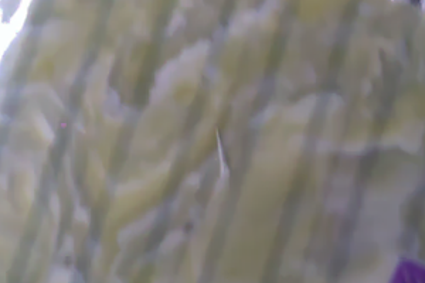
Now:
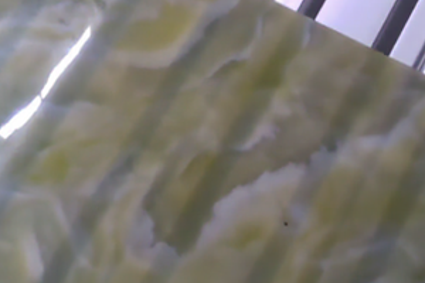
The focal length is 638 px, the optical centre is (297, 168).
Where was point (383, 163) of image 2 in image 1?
[259, 26]
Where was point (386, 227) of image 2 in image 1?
[267, 67]
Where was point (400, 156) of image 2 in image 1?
[270, 19]
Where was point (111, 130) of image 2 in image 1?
[75, 36]
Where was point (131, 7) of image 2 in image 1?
out of view
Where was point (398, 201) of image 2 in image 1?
[273, 49]
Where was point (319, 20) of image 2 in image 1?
out of view
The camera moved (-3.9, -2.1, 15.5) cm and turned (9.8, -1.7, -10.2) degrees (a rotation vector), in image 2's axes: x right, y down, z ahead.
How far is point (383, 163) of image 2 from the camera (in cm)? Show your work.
In image 1: (259, 26)
Lens distortion: small
Without the rotation = (259, 26) rotated by (-9.8, 1.7, 10.2) degrees = (294, 134)
Shift in x = 294 - 383 = -89 px
Pixels from centre = 294 - 297 = -3 px
Depth = (focal length · move right - pixels from centre · move ahead) / shift = (638 · (-3.9) - (-3) · 15.5) / (-89) = (-2488.2 - (-46.5)) / (-89) = -2441.7 / (-89) = 27.4 cm
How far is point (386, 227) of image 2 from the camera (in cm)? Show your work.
In image 1: (267, 67)
Lens distortion: small
Without the rotation = (267, 67) rotated by (-9.8, 1.7, 10.2) degrees = (295, 174)
Shift in x = 295 - 386 = -91 px
Pixels from centre = 295 - 297 = -2 px
Depth = (focal length · move right - pixels from centre · move ahead) / shift = (638 · (-3.9) - (-2) · 15.5) / (-91) = (-2488.2 - (-31)) / (-91) = -2457.2 / (-91) = 27.0 cm
